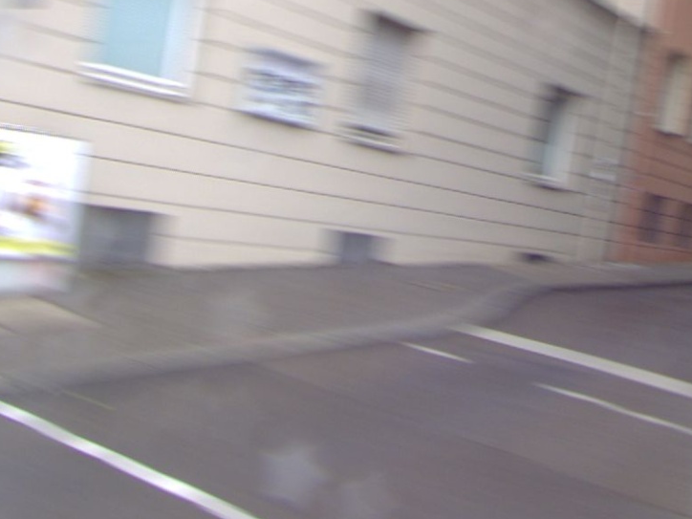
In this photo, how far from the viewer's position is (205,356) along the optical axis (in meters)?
7.42

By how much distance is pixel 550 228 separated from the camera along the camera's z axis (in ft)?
51.9

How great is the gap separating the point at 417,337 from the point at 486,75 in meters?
5.85

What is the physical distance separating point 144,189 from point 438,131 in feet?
15.8

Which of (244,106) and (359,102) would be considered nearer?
(244,106)

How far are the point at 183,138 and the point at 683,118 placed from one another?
12721 mm

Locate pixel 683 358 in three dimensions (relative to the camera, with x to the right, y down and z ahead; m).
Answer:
(3.58, 1.02, 9.74)

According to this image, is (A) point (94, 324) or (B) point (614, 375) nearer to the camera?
(A) point (94, 324)

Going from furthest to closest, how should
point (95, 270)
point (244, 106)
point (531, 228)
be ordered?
point (531, 228) > point (244, 106) > point (95, 270)

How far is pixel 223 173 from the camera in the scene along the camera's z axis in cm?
1052

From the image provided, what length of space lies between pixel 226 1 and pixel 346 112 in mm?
2244

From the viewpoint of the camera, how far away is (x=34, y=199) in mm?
8560

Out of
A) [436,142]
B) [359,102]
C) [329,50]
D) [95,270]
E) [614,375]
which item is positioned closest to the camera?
[614,375]

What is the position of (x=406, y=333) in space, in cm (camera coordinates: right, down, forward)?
(60, 68, 916)

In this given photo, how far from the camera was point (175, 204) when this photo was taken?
10.1m

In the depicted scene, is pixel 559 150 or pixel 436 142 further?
pixel 559 150

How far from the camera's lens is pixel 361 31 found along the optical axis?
1169 cm

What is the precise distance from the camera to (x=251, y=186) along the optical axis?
10888 mm

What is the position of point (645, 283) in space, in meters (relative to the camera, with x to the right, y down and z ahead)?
(5.26, 0.40, 16.14)

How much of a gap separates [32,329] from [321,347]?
2.33 metres

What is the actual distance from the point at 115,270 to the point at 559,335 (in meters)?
4.70

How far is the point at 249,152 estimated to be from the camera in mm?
10764

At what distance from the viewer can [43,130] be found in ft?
28.4
